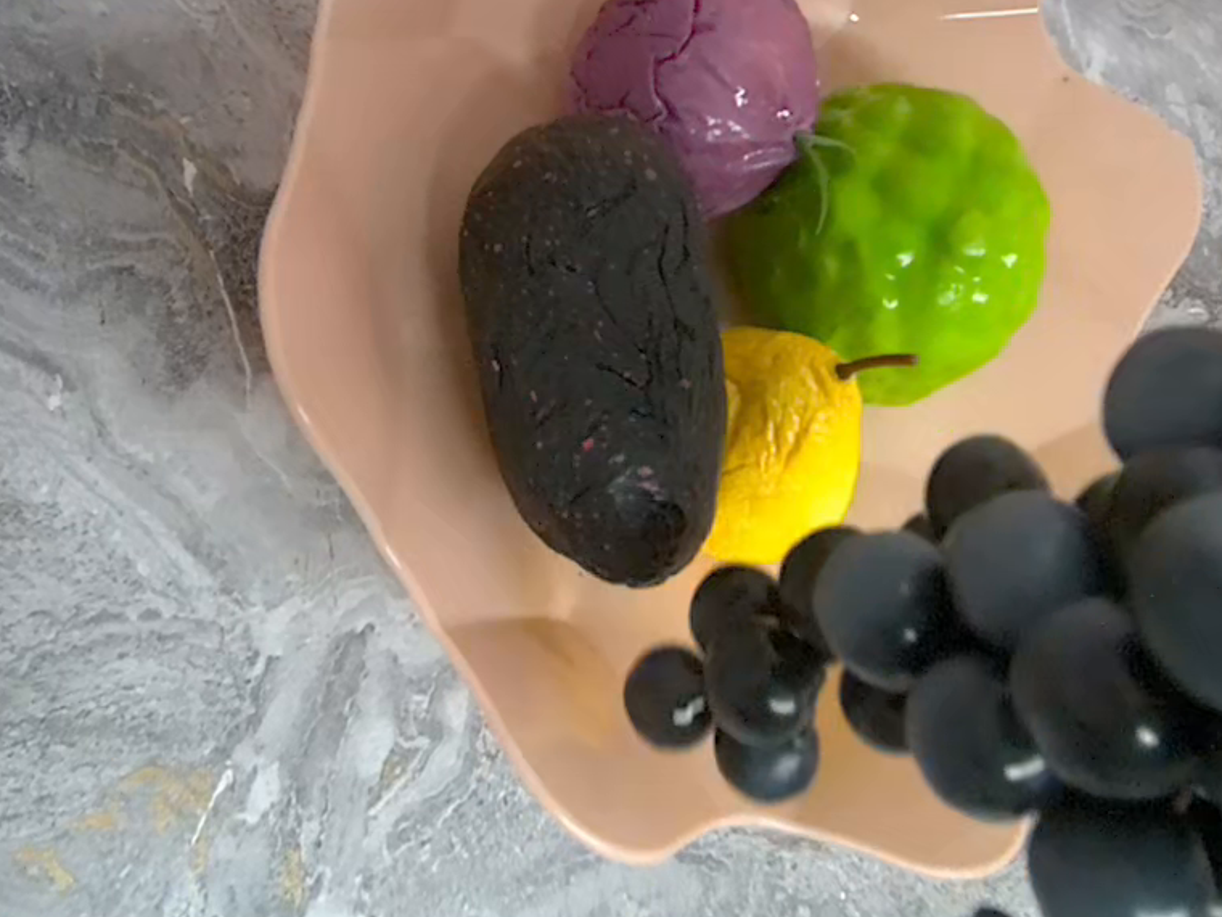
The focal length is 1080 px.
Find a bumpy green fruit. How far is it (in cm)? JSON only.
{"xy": [889, 248], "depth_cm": 24.0}
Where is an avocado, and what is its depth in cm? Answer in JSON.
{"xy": [579, 235], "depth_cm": 20.9}
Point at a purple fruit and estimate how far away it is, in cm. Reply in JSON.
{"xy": [697, 61], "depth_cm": 23.7}
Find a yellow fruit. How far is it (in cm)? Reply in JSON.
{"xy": [793, 402], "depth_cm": 23.3}
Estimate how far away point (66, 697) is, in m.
0.21
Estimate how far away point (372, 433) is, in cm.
19.7
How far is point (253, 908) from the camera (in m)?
0.23
